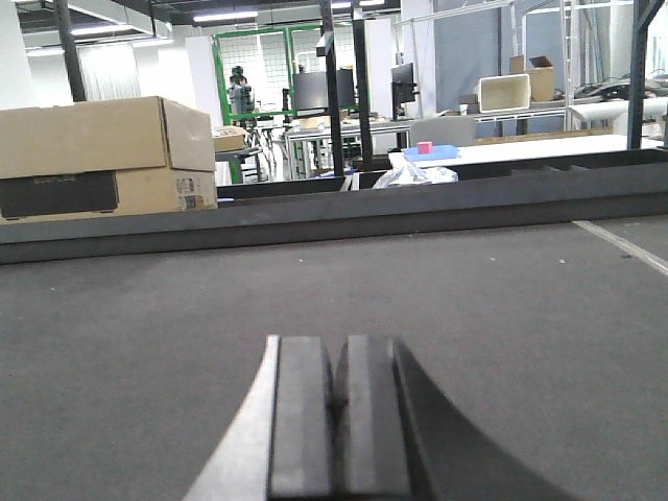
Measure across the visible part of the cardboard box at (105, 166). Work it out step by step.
Actual size ≈ 20.9 cm
Edge pixels: (100, 102), (109, 215)
Size in the image = √((109 − 100)² + (215 − 102)²) = 113 px
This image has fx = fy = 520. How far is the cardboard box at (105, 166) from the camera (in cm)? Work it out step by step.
Depth = focal length × actual size ÷ size in the image = 520 × 20.9 ÷ 113 = 96.2 cm
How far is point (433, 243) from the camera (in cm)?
85.4
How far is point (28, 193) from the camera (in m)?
0.989
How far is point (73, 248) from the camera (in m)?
0.984
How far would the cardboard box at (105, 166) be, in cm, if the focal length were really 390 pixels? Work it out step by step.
Depth = focal length × actual size ÷ size in the image = 390 × 20.9 ÷ 113 = 72.1 cm
